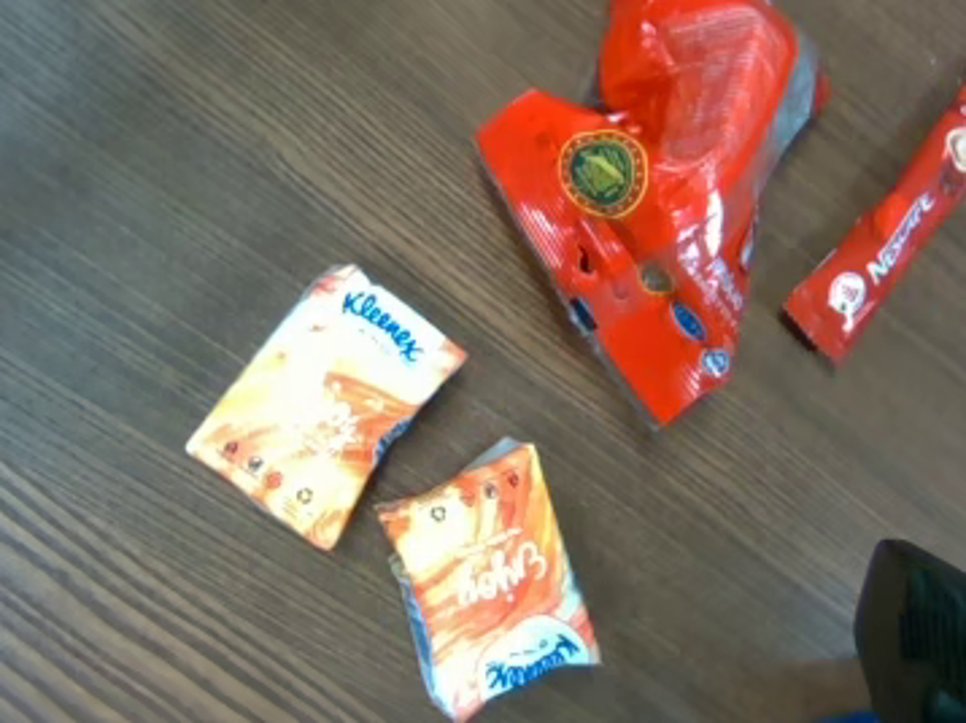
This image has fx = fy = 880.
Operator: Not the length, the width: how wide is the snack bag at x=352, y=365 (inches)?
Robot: 1.8 in
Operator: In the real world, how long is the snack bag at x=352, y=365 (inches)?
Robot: 2.7 in
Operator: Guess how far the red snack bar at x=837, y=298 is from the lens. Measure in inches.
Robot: 12.7 in
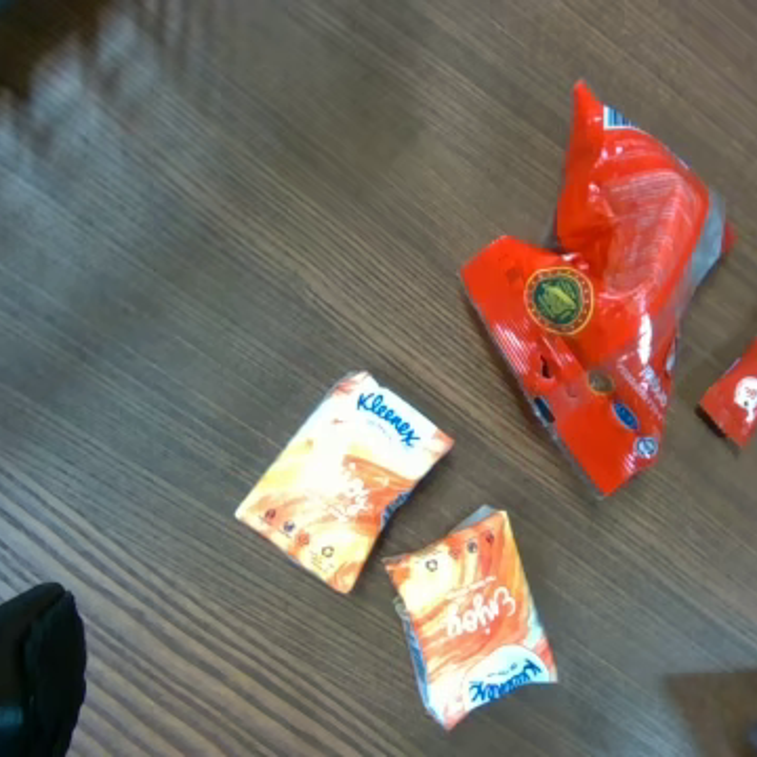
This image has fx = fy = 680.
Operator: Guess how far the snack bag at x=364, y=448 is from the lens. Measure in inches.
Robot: 10.1 in
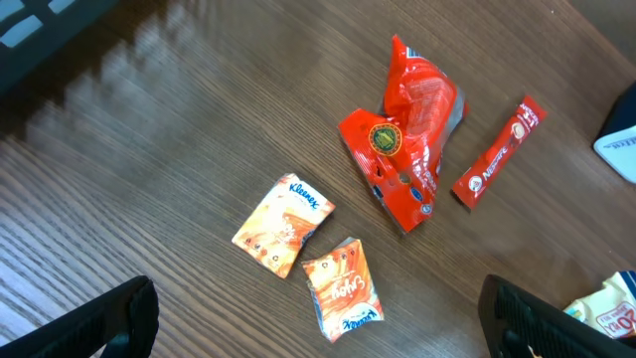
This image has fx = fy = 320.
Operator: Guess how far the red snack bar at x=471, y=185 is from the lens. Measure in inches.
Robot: 12.7 in
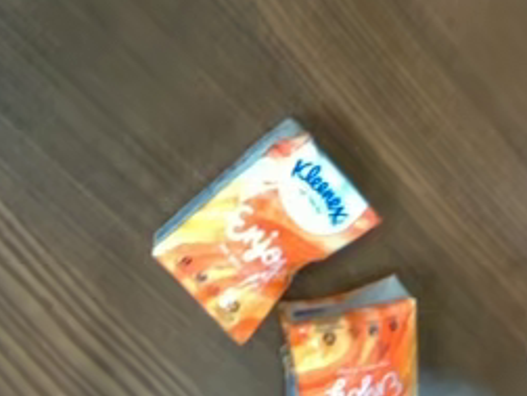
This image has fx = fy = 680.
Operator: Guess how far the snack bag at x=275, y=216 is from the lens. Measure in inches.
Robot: 9.7 in
